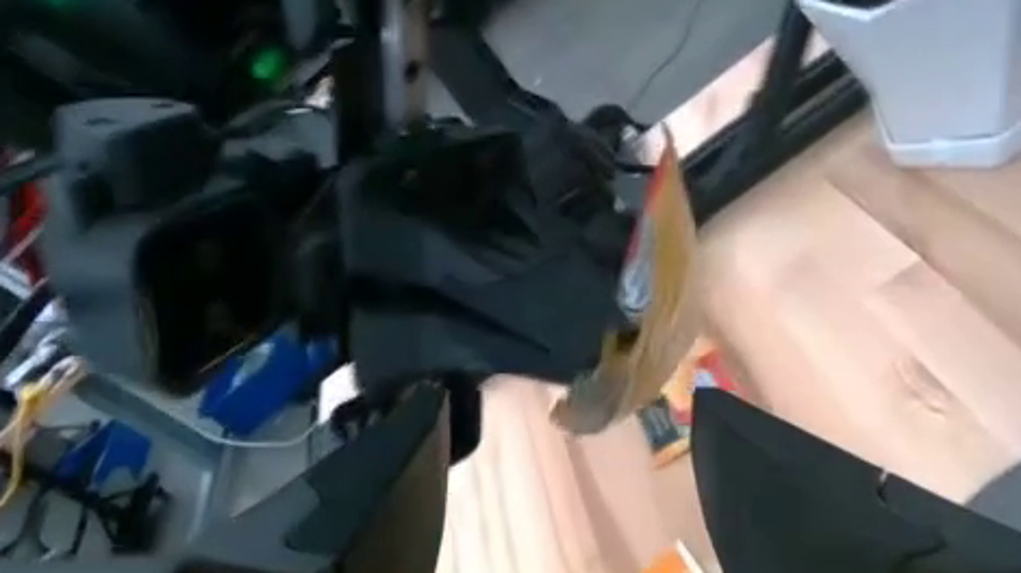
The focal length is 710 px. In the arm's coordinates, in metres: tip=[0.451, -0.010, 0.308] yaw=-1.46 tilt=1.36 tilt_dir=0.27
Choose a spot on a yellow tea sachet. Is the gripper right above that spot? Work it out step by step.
Yellow tea sachet: pixel (641, 352)
Where the gripper would land: below the picture
Gap right in the picture ~ 0.003 m
Gap up in the picture ~ 0.043 m
Picture right, in the arm's axes = (cos(yaw), sin(yaw)) = (cos(-1.46), sin(-1.46)) = (0.111, -0.994)
Picture up, in the arm's axes = (-sin(yaw), cos(yaw)) = (0.994, 0.111)
Move = gap right * picture right + gap up * picture up = 0.003 * (0.111, -0.994) + 0.043 * (0.994, 0.111) = (0.043, 0.002) m
Goal = tip + move = (0.451, -0.010) + (0.043, 0.002) = (0.494, -0.008) m
Distance to move = sqrt(0.043**2 + 0.002**2) = 0.043 m
Lined up (within 0.02 m)? 0.043 >= 0.02, so no
